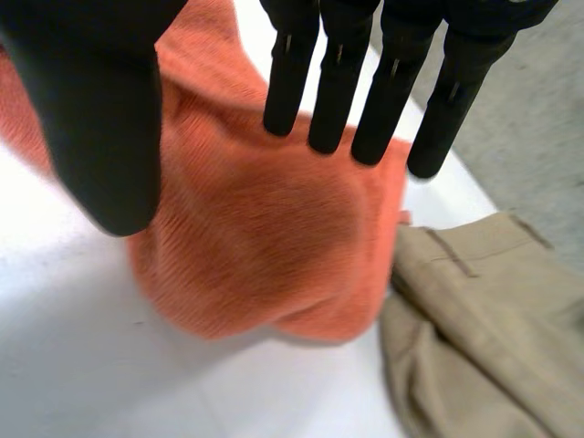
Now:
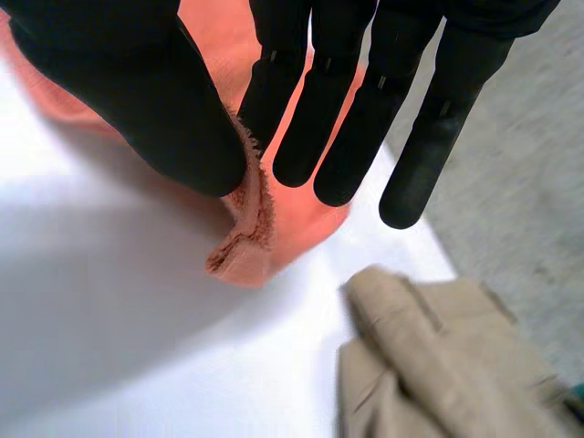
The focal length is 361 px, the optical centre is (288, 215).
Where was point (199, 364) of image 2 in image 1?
[255, 347]
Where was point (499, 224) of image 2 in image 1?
[531, 144]
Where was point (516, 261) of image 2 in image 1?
[554, 179]
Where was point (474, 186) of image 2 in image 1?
[500, 109]
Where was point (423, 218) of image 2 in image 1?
[450, 152]
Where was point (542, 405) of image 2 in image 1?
[575, 327]
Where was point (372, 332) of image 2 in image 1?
[405, 286]
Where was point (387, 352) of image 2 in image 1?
[421, 303]
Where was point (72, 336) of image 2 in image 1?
[150, 346]
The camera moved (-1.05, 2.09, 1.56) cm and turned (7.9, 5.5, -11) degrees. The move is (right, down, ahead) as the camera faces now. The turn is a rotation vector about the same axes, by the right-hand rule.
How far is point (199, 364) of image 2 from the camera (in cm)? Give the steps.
Match in image 1: (255, 347)
Lens distortion: small
Corrected for the turn = (255, 347) rotated by (-7.9, -5.5, 11) degrees = (185, 396)
Disparity in y = 396 − 364 = 32 px
Pixels from centre = 396 − 215 = 181 px
Depth = (focal length × move down − pixels from centre × move ahead) / disparity = (361 × 2.09 − 181 × 1.56) / 32 = (754.49 − 282.36) / 32 = 472.13 / 32 = 14.8 cm
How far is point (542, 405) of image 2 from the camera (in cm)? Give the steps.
Match in image 1: (575, 327)
Lens distortion: small
Corrected for the turn = (575, 327) rotated by (-7.9, -5.5, 11) degrees = (508, 425)
Disparity in x = 508 − 542 = -34 px
Pixels from centre = 508 − 288 = 220 px
Depth = (focal length × move right − pixels from centre × move ahead) / disparity = (361 × (-1.05) − 220 × 1.56) / (-34) = (-379.05 − 343.2) / (-34) = -722.25 / (-34) = 21.2 cm
